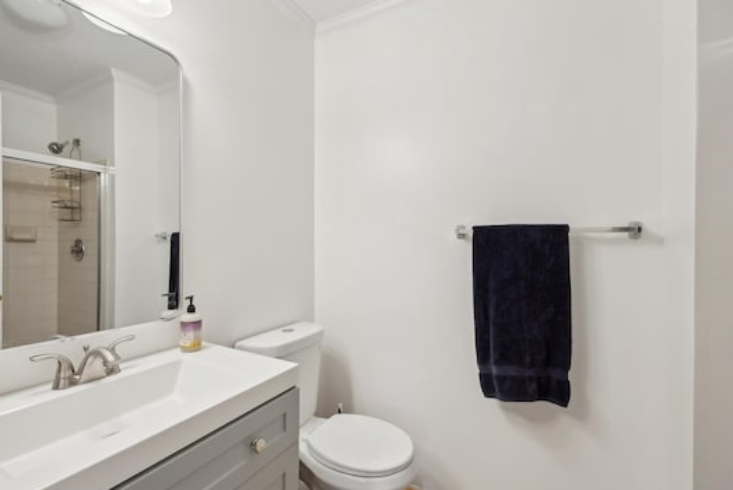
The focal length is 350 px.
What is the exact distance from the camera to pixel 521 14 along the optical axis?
1402 mm

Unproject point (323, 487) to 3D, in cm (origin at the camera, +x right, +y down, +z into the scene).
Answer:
(-16, 89, 127)

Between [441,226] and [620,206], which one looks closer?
[620,206]

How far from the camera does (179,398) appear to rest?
102 cm

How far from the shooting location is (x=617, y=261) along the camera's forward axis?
128 centimetres

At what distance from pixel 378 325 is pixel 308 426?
0.53 meters

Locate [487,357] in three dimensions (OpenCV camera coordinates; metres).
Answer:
(0.48, 0.45, 1.41)

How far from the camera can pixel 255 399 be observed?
89 centimetres

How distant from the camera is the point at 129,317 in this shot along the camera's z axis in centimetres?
108

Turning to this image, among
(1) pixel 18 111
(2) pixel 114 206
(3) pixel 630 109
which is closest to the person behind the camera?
(1) pixel 18 111

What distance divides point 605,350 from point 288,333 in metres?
1.21

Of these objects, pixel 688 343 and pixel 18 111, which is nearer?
pixel 18 111

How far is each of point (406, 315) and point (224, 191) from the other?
3.16 feet

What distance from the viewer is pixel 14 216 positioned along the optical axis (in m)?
0.84

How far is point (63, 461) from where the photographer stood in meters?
0.57

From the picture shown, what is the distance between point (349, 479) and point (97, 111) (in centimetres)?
141

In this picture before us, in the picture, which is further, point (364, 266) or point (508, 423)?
point (364, 266)

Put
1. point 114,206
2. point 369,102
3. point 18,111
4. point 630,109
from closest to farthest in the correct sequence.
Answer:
point 18,111 < point 114,206 < point 630,109 < point 369,102

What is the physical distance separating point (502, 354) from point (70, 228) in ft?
4.90

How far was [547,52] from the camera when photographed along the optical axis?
136 centimetres

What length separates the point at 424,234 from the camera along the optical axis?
159 cm

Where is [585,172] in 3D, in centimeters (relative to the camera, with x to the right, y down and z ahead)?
(80, -27, 132)

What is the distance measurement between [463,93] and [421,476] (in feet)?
5.60
